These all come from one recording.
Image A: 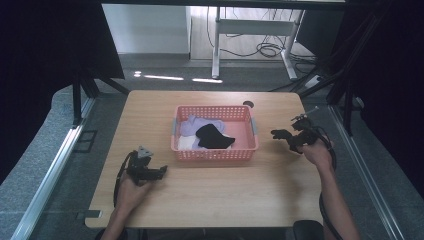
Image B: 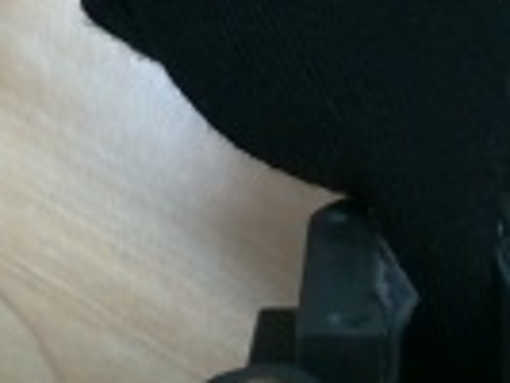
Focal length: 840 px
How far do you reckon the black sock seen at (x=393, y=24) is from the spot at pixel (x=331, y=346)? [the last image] 4.2 centimeters
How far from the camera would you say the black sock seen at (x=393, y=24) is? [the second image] 9.8 centimeters
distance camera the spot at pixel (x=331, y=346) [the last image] 7.5 centimeters
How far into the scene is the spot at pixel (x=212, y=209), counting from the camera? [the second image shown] 17.7 centimeters
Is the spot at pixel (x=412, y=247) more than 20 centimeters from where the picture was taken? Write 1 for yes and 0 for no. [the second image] 0
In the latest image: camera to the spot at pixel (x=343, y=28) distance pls 9.8 centimeters
